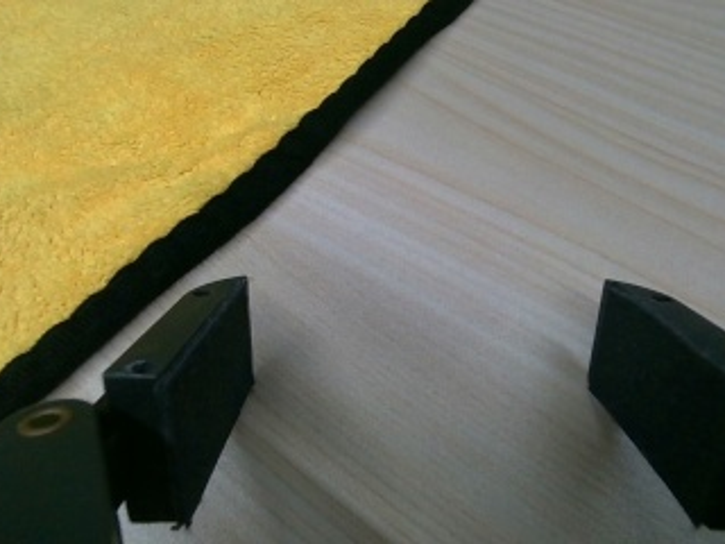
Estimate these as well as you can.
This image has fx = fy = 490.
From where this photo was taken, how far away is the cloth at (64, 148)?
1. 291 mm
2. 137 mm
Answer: 2
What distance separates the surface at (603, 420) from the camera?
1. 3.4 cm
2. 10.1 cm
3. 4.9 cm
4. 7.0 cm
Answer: 2
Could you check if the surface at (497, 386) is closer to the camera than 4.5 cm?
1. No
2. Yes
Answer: 1
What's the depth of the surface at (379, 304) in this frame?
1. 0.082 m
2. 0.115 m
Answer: 2
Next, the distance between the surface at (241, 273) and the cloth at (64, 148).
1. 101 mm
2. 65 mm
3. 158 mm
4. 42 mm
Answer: 2
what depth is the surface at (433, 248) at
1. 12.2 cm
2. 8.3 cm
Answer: 1
